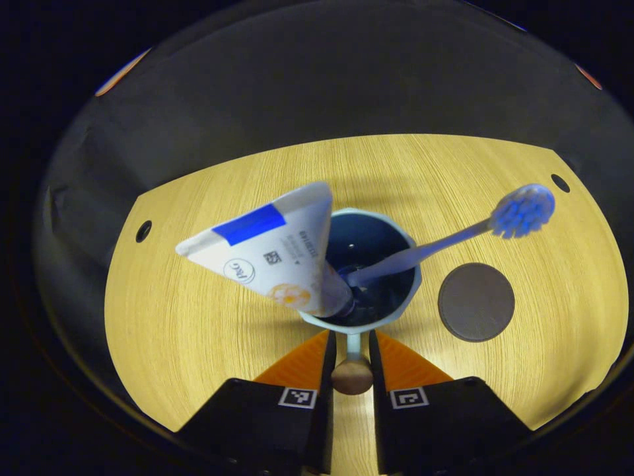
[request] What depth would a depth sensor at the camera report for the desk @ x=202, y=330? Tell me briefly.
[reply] About 10.1 inches.
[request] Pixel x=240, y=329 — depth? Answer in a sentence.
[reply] That's 9.7 inches.
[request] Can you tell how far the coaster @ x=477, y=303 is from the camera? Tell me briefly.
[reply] Somewhere near 7.6 inches.
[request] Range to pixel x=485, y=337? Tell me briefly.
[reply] Depth: 6.6 inches.
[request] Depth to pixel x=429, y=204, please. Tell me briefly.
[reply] Maybe 10.8 inches.
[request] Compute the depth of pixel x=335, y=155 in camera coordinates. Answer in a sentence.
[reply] It's about 14.5 inches away.
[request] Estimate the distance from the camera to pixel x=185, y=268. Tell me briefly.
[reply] Approximately 12.6 inches.
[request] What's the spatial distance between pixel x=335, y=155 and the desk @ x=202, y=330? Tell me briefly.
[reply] Approximately 15.9 inches.
